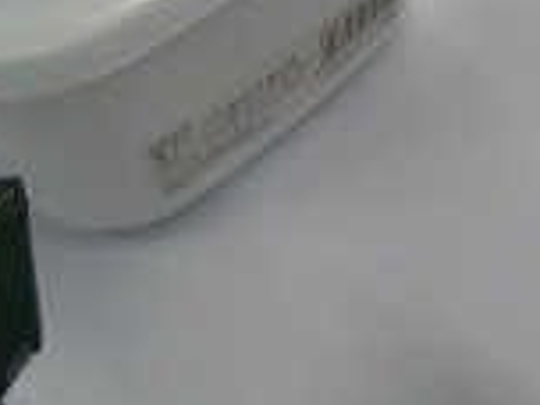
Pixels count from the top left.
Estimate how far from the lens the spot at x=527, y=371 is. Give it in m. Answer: Around 0.146 m
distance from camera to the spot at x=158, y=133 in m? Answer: Around 0.146 m
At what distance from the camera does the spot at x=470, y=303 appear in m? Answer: Around 0.154 m
